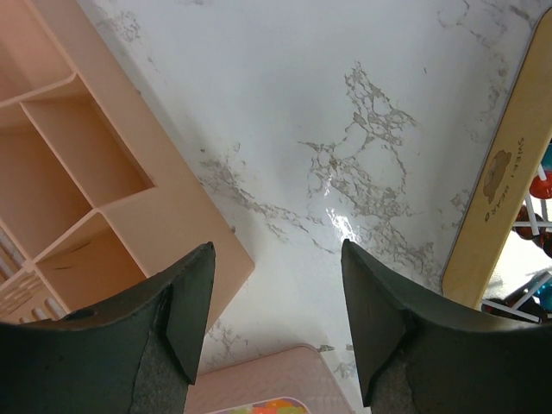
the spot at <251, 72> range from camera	21 cm
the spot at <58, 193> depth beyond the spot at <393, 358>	13 cm
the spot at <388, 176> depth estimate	21 cm
